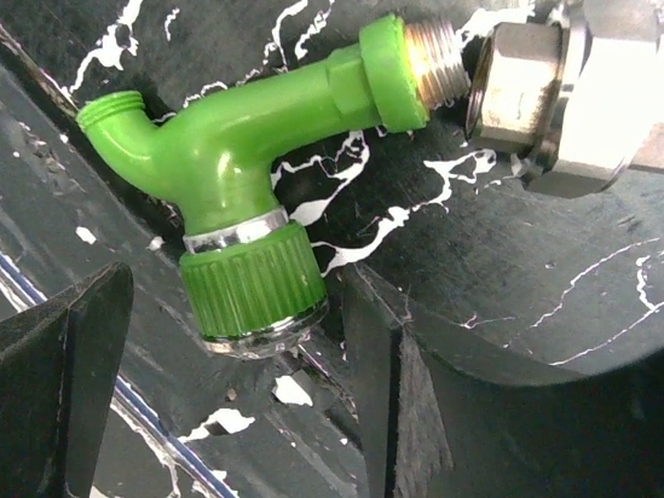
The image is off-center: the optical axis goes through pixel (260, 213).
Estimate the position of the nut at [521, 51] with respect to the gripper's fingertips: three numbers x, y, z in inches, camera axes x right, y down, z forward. (2.3, -2.0, -1.8)
